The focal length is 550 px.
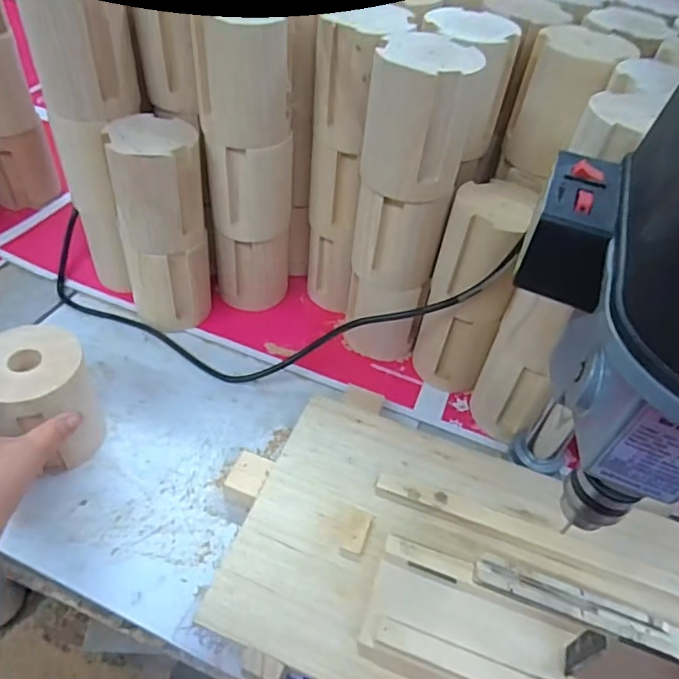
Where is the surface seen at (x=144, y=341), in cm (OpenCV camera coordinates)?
(-20.4, 0.2, 57.1)

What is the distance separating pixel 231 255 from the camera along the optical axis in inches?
22.15

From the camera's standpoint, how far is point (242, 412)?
518 millimetres

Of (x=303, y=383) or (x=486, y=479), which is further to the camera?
(x=303, y=383)

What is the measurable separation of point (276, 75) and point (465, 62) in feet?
0.488

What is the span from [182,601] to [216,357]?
0.237m

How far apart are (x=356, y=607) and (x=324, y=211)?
1.163ft

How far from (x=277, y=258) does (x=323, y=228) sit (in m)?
0.062

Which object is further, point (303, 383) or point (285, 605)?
point (303, 383)

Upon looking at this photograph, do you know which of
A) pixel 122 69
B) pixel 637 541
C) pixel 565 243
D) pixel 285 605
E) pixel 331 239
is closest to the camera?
pixel 565 243

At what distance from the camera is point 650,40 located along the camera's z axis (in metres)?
0.446

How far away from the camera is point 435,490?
0.438 m

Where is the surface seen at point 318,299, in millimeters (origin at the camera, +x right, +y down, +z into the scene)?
(-24, -47, 630)

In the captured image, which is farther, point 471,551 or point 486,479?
point 486,479

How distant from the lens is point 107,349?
1.830 ft

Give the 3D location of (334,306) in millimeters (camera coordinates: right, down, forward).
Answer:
(-6, -38, 623)

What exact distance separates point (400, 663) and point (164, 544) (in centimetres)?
19.7

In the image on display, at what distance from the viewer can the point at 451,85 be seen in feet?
1.232

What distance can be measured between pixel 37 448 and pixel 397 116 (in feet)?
1.122

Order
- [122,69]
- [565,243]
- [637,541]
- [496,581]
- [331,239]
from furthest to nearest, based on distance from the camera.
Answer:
1. [331,239]
2. [122,69]
3. [637,541]
4. [496,581]
5. [565,243]

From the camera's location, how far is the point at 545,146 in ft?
1.499

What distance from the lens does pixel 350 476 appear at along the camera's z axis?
449 mm

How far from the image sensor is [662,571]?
0.412 metres
